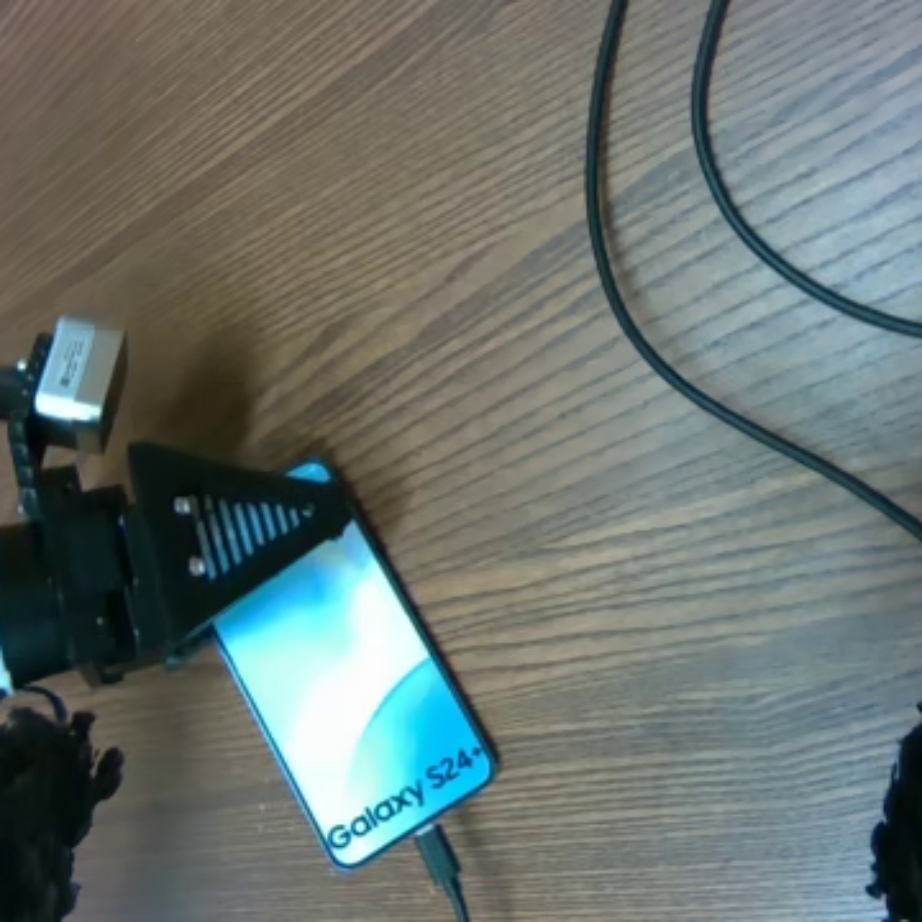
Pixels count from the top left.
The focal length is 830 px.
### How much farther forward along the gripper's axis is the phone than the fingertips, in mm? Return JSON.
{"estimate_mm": 212}

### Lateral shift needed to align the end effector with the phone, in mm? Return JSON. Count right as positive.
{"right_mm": -63}

